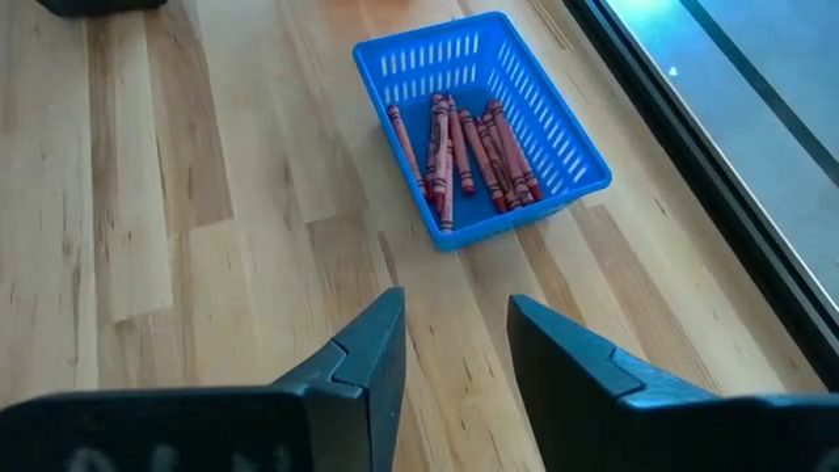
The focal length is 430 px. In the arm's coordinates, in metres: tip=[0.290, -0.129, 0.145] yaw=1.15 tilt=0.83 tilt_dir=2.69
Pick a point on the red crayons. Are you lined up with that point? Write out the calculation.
Red crayons: pixel (462, 155)
Where the gripper would land if lowered vertically: (435, 389)
Error right in the image ≈ 0.018 m
Error up in the image ≈ 0.156 m
Image right, in the arm's axes = (cos(yaw), sin(yaw)) = (cos(1.15), sin(1.15)) = (0.408, 0.913)
Image up, in the arm's axes = (-sin(yaw), cos(yaw)) = (-0.913, 0.408)
Move = error right × image right + error up × image up = 0.018 × (0.408, 0.913) + 0.156 × (-0.913, 0.408) = (-0.135, 0.080) m
Goal = tip + move = (0.290, -0.129) + (-0.135, 0.080) = (0.155, -0.049) m
Length of the move = √((-0.135)² + 0.080²) = 0.157 m
Lined up (within 0.02 m)? 0.157 ≥ 0.02, so no
